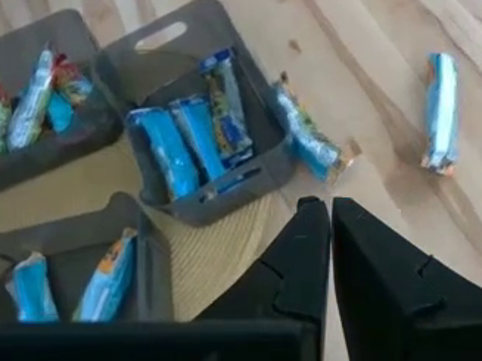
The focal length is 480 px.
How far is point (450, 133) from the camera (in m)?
0.426
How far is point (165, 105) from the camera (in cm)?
52.0
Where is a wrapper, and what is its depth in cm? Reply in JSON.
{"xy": [112, 276], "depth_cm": 41.1}
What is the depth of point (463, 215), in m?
0.414
